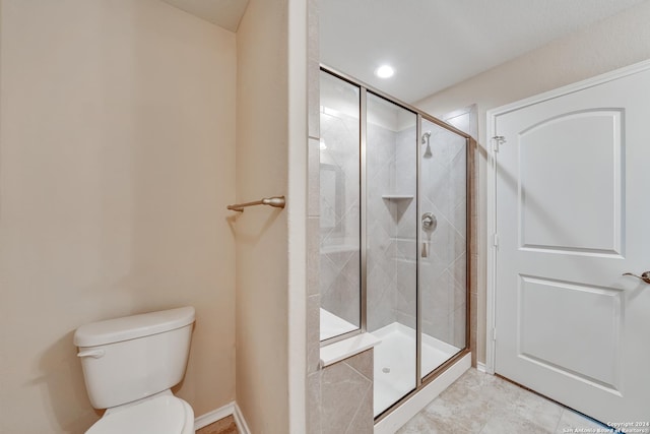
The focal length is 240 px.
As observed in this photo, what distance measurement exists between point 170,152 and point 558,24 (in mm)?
2418

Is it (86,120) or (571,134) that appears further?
(571,134)

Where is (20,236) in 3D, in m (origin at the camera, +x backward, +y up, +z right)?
(-1.01, -0.08, -1.27)

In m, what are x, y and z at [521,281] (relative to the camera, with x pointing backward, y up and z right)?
(-1.74, -0.46, 1.41)

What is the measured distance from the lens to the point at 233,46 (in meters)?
1.52

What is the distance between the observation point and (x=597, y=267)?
1431mm

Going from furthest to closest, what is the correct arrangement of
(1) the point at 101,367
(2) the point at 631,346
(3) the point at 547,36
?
(3) the point at 547,36 > (2) the point at 631,346 > (1) the point at 101,367

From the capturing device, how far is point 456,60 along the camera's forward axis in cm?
181

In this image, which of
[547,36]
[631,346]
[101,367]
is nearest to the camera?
[101,367]

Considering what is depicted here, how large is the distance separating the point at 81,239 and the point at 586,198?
273cm

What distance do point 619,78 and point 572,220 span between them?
0.82 metres

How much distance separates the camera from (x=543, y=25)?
1487 millimetres

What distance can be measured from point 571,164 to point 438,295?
1.27 meters

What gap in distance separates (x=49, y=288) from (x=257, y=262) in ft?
2.92

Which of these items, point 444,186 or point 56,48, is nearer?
point 56,48

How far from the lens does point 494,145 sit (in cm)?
186

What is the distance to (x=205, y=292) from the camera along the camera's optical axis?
4.69 ft

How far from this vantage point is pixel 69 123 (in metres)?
1.09

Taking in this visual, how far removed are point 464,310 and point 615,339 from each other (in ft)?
2.65

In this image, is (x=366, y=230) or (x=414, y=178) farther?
(x=414, y=178)

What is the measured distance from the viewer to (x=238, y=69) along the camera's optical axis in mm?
1488

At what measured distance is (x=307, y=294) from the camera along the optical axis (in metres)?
0.89

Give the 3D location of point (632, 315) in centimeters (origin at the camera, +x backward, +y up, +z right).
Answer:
(-133, -54, 168)
